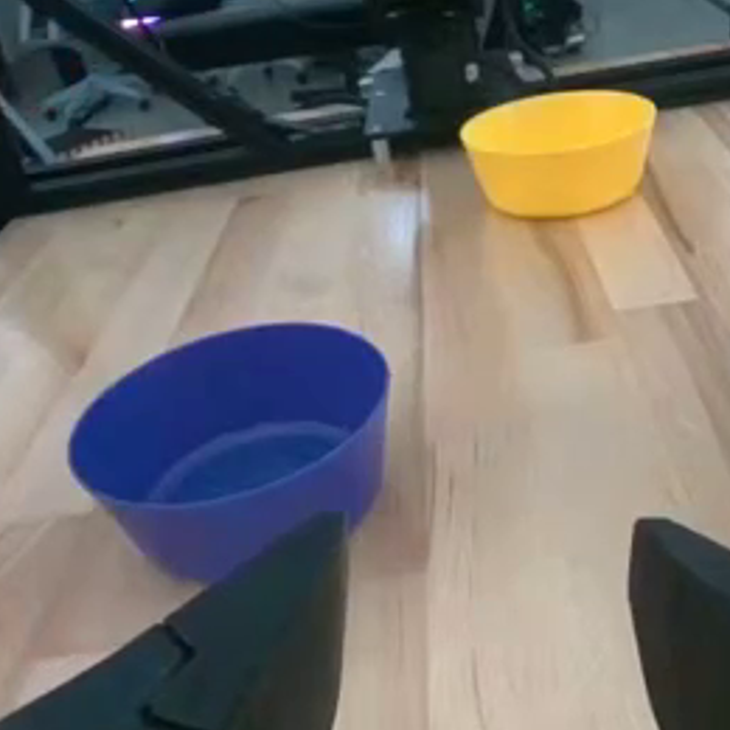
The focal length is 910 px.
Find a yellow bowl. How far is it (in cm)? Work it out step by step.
Pixel: (551, 164)
Edge pixels: (472, 162), (648, 148)
Size in the image = √((648 - 472)² + (162 - 148)²) = 177 px
Actual size ≈ 10.7 cm
Depth = focal length × actual size / size in the image = 910 × 10.7 / 177 = 55.0 cm
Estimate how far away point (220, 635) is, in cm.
7.1
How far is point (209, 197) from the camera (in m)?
0.709
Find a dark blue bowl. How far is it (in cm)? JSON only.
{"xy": [226, 445], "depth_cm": 39.4}
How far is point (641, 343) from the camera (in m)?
0.420
